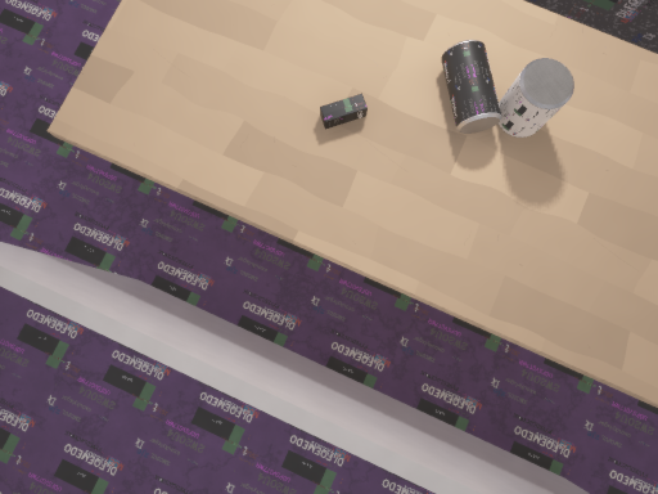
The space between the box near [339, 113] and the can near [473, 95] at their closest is 12.5 cm.
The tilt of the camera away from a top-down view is 9°.
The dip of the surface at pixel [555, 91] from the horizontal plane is 0°.
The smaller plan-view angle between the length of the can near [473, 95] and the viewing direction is 9°.
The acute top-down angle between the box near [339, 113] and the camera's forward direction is 72°.
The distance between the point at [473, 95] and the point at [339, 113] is 19.4 cm.
